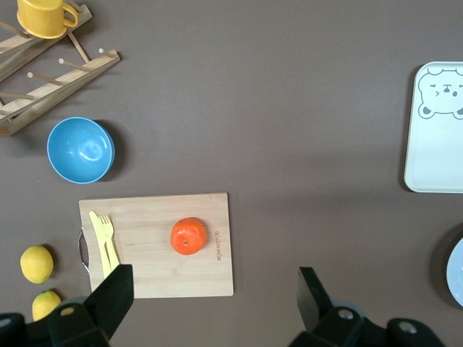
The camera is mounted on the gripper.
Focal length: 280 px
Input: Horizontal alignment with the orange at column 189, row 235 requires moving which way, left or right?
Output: I'm going with left.
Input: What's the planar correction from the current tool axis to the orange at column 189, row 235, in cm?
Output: Shift 7.9 cm to the left and 9.0 cm down.
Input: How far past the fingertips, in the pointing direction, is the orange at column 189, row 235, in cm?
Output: Roughly 39.0 cm.
